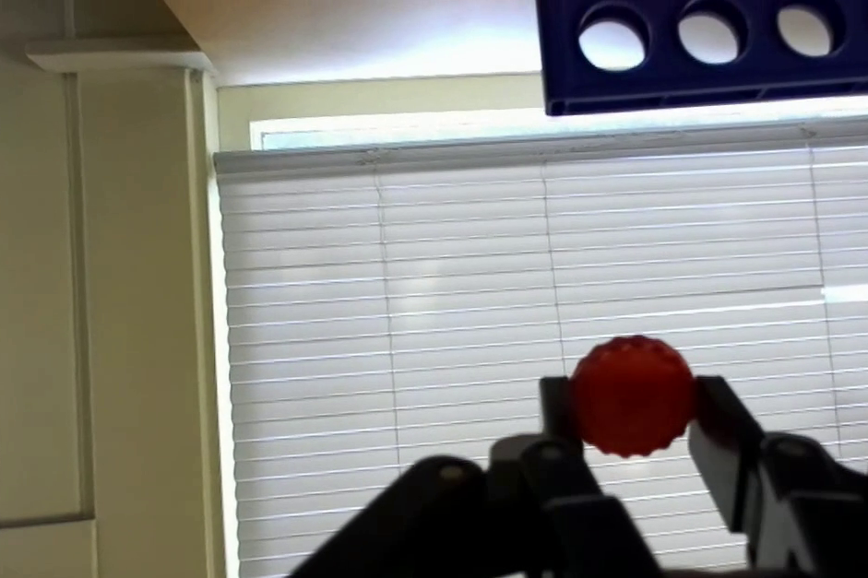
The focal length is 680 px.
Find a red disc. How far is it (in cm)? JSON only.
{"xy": [631, 380], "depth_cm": 15.9}
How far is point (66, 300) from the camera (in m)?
0.730
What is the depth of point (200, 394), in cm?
72.9
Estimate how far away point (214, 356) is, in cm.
73.4
